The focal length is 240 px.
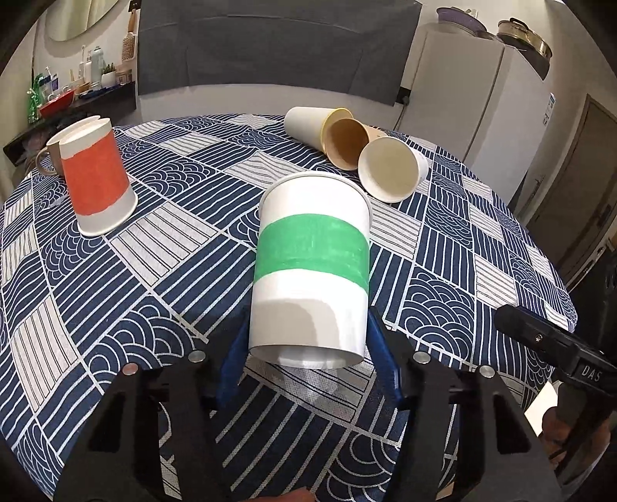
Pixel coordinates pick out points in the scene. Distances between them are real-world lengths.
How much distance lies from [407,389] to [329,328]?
1.51 inches

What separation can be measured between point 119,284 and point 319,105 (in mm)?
1018

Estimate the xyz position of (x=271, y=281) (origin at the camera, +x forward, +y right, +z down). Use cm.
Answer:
(10.2, -1.6, 1.3)

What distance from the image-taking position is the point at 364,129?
254mm

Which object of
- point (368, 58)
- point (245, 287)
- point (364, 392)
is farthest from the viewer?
point (368, 58)

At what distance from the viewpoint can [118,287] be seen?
12.8 centimetres

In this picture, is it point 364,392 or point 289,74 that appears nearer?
point 364,392

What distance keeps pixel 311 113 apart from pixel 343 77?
76.0 centimetres

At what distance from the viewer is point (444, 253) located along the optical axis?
0.721 ft

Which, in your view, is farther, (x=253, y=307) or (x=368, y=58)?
(x=368, y=58)

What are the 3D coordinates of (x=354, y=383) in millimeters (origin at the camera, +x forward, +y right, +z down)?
(119, 26, 75)

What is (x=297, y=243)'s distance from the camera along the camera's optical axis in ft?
0.346

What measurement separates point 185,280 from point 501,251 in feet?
1.221

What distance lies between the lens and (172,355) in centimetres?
11.0

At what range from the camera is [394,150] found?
23.1 centimetres

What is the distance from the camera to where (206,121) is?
0.370m

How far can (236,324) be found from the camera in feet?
0.322

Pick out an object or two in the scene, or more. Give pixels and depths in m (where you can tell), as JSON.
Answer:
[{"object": "orange band", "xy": [96, 182]}, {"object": "beige mug", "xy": [52, 158]}, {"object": "fridge", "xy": [474, 97], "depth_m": 0.558}, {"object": "green band", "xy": [311, 263]}, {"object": "checked tablecloth", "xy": [174, 247], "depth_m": 0.163}]
